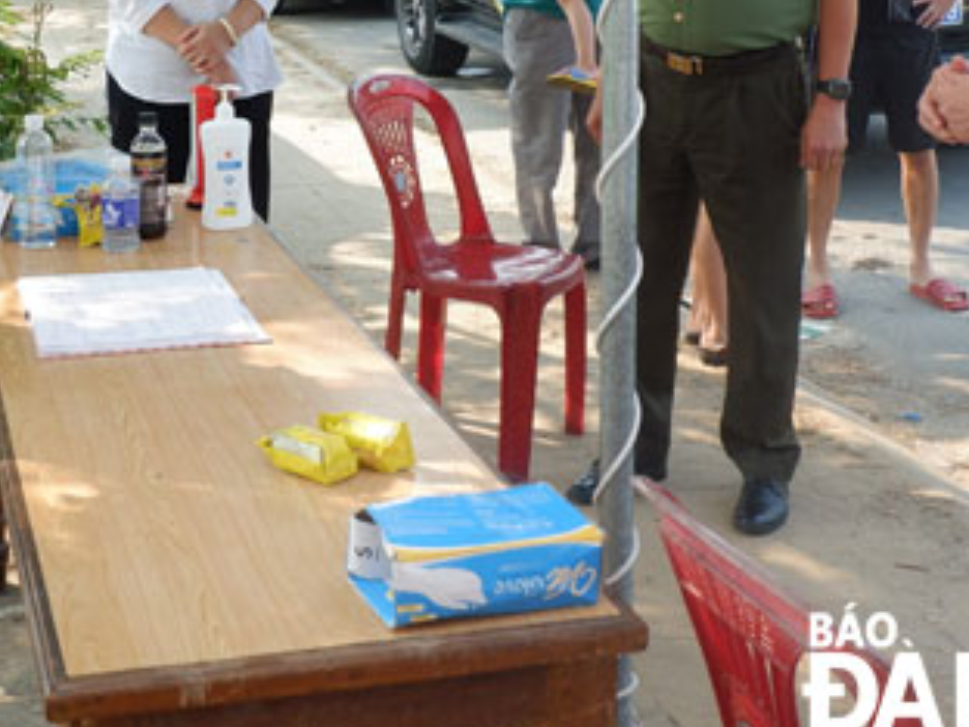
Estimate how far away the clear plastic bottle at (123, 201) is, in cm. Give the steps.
Edge pixels: (116, 152), (122, 251)
Actual size ≈ 22.5 cm
Size in pixels = √((122 − 116)² + (251 − 152)²) = 99 px
Focal length ≈ 1740 px
Depth = focal length × actual size / size in pixels = 1740 × 22.5 / 99 = 395.5 cm
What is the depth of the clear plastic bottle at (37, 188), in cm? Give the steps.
Edge pixels: (35, 114), (34, 248)
Actual size ≈ 30.6 cm
Size in pixels = √((35 − 34)² + (248 − 114)²) = 134 px
Depth = focal length × actual size / size in pixels = 1740 × 30.6 / 134 = 397.3 cm
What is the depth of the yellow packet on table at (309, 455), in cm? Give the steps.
Edge pixels: (263, 436), (357, 472)
Actual size ≈ 15.3 cm
Size in pixels = √((357 − 263)² + (472 − 436)²) = 101 px
Depth = focal length × actual size / size in pixels = 1740 × 15.3 / 101 = 263.6 cm
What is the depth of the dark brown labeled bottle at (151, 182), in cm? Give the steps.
Edge pixels: (145, 110), (151, 240)
Actual size ≈ 30.1 cm
Size in pixels = √((151 − 145)² + (240 − 110)²) = 130 px
Depth = focal length × actual size / size in pixels = 1740 × 30.1 / 130 = 402.9 cm
